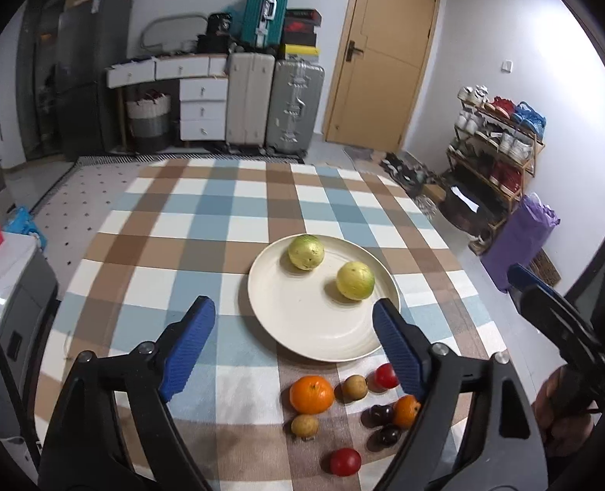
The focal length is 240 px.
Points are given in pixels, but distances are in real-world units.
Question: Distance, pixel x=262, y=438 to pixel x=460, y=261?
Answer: About 1439 mm.

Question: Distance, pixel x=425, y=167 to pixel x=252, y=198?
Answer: About 2023 mm.

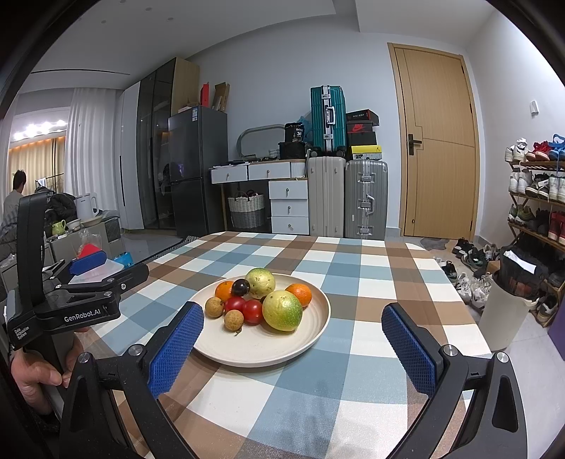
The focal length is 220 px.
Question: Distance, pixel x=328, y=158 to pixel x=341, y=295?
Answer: About 1531 mm.

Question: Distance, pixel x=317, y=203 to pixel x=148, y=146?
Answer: About 2343 mm.

